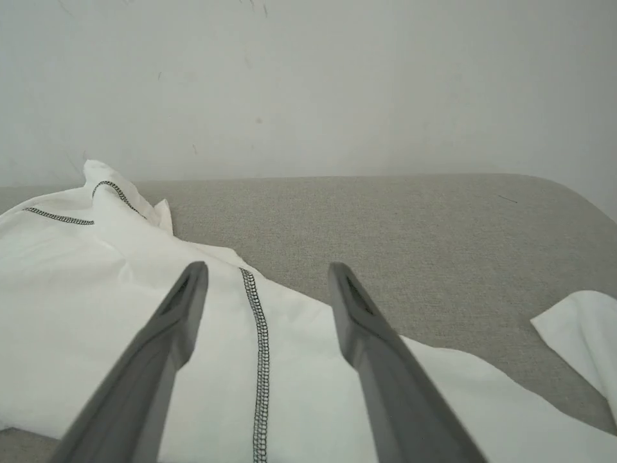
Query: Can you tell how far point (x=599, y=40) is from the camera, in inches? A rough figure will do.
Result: 18 inches from the camera.
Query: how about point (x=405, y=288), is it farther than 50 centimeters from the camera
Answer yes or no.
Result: No.
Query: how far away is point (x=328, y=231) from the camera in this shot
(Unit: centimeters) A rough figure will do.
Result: It's roughly 34 centimeters from the lens.
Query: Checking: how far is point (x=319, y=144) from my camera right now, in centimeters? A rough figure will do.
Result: 56 centimeters, roughly.
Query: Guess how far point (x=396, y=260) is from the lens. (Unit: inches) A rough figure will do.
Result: Depth: 12 inches.
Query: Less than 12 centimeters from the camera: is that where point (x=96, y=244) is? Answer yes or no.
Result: No.
